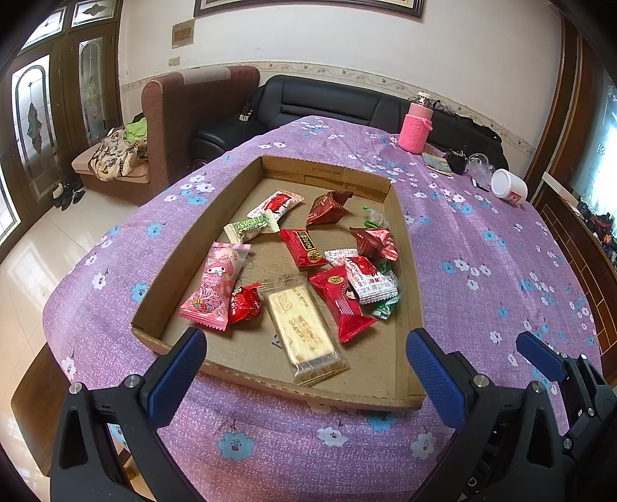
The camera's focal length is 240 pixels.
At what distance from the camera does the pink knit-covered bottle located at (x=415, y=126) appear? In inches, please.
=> I'd estimate 20.9 inches.
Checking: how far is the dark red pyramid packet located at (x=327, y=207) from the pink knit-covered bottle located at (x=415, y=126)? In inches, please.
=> About 19.2 inches.
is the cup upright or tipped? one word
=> tipped
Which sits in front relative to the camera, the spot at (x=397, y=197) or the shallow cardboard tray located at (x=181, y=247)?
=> The nearer one is the shallow cardboard tray located at (x=181, y=247).
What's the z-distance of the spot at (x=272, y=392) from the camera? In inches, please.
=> I'd estimate 5.4 inches.
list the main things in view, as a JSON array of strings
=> ["cardboard tray", "wrapped snacks", "purple floral tablecloth", "pink-covered bottle", "white cup", "black sofa", "brown armchair", "door", "shoes", "gripper fingers"]
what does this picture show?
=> A shallow cardboard tray of wrapped snacks on a table with a purple floral cloth in a living room, with blue-padded gripper fingers in the foreground.
